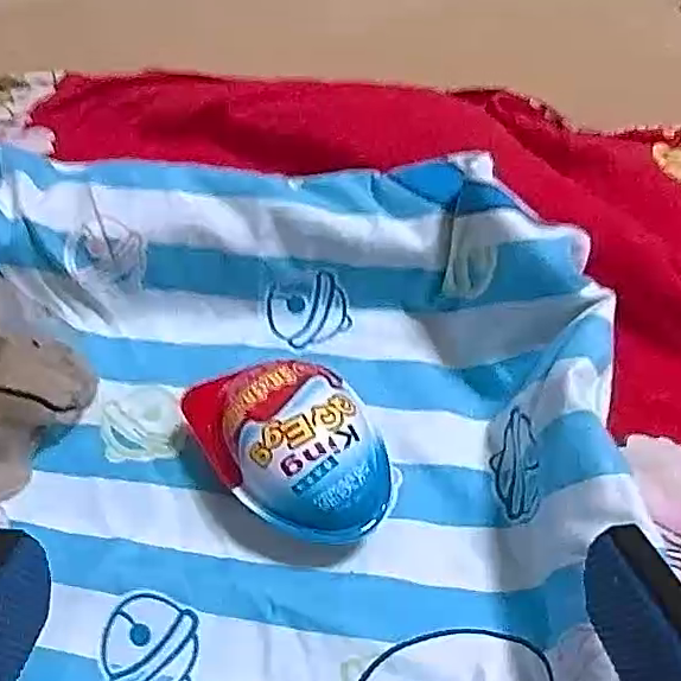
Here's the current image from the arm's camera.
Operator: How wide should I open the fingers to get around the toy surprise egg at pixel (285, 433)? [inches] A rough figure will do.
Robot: About 2 inches.
